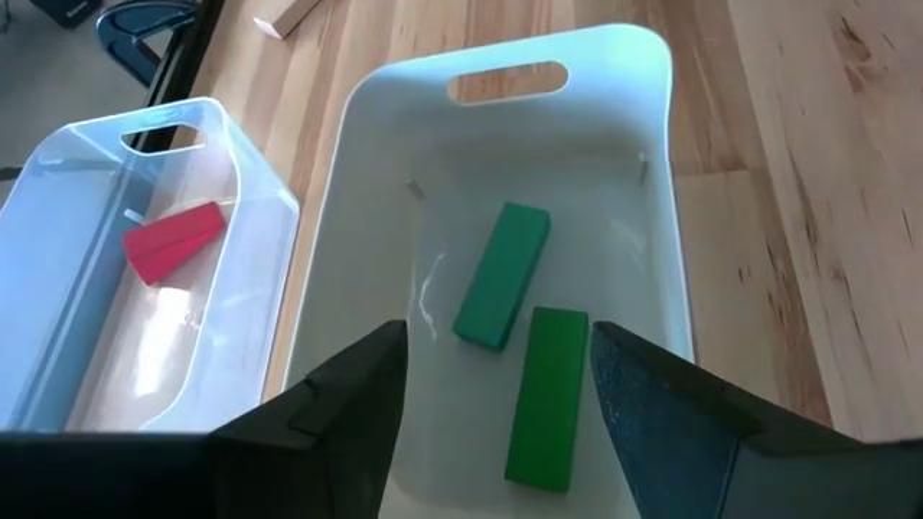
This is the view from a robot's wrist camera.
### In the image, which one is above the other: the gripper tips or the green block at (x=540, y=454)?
the gripper tips

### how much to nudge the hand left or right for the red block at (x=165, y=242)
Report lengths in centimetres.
left 20.8 cm

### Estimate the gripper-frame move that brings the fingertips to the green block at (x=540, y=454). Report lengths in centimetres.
right 2.1 cm, down 8.6 cm and forward 5.9 cm

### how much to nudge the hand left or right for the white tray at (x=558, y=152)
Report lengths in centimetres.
right 4.1 cm

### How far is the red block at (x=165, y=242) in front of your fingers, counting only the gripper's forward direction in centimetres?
19.4 cm

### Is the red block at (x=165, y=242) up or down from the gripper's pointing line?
down

